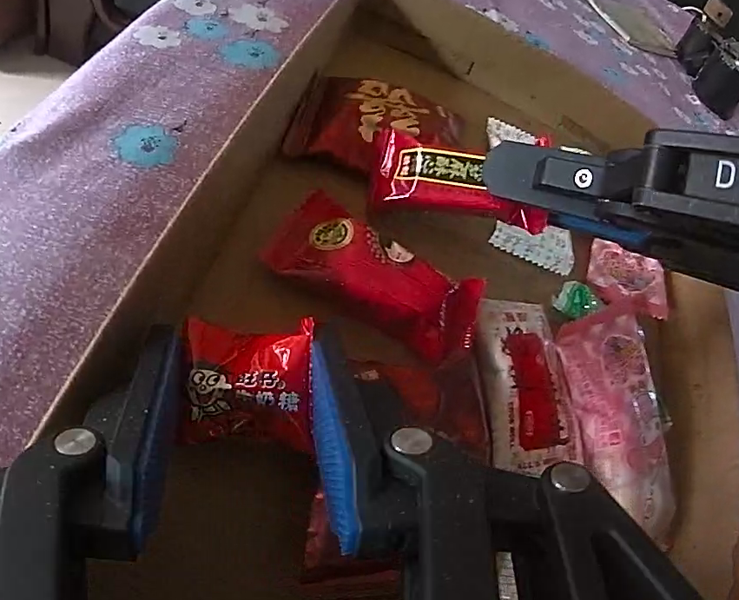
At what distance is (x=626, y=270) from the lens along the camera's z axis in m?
0.223

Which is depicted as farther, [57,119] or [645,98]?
[645,98]

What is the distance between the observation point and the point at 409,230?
193 mm

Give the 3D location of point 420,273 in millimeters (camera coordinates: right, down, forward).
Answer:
(16, -8, 162)

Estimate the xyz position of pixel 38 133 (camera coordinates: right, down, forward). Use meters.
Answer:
(-0.110, -0.054, 0.149)

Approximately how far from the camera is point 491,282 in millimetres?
197

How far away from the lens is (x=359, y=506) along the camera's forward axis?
0.076m

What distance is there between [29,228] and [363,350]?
10.5 cm

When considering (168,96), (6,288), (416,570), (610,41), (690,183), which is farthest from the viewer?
(610,41)

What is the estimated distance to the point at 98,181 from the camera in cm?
14.9

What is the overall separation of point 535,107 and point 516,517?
24.9 centimetres

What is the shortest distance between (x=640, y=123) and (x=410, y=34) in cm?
14.1

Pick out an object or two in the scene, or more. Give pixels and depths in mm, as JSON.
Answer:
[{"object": "long red wrapper", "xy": [372, 272], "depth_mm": 159}, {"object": "red candy packet", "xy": [247, 389], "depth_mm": 118}, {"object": "cardboard tray", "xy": [181, 224], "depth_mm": 121}, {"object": "red bar packet", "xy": [429, 176], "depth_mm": 177}, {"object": "bench", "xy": [25, 241], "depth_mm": 130}]

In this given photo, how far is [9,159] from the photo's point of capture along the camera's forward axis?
0.462 ft

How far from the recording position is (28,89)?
1.043 metres

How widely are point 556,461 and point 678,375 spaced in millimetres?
94

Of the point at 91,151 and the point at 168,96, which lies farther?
the point at 168,96

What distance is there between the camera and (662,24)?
1.761 feet
